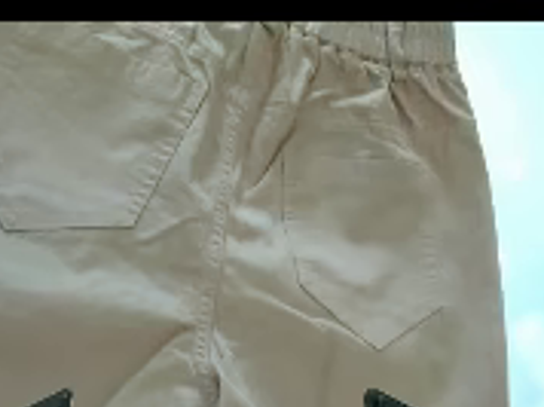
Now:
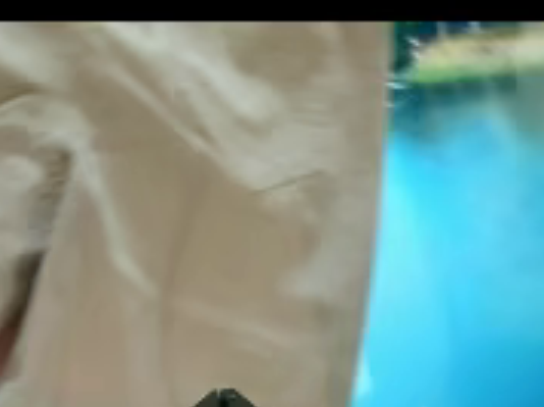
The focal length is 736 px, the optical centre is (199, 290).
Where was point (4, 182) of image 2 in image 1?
[168, 406]
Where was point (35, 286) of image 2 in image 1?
out of view
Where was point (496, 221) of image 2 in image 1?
out of view
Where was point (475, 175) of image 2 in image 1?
out of view
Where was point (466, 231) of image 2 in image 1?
out of view
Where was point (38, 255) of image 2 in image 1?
out of view
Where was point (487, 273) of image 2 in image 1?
out of view
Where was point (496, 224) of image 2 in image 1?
out of view
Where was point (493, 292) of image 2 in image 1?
out of view
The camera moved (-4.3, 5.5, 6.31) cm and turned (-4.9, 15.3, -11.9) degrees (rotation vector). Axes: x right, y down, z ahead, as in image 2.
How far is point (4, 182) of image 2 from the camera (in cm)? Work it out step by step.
In image 1: (168, 406)
Lens distortion: small
Without the rotation = (168, 406) rotated by (4.9, -15.3, 11.9) degrees = (-52, 316)
Parallax in y = 316 - 182 = 134 px
Pixels from centre = 316 - 290 = 26 px
Depth = (focal length * move down - pixels from centre * move ahead) / parallax = (736 * 5.5 - 26 * 6.31) / 134 = (4048 - 164.06) / 134 = 3883.94 / 134 = 29.0 cm
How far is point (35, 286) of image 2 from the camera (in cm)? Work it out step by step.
In image 1: out of view, so can't triangulate
Estimated depth ~ 29.1 cm
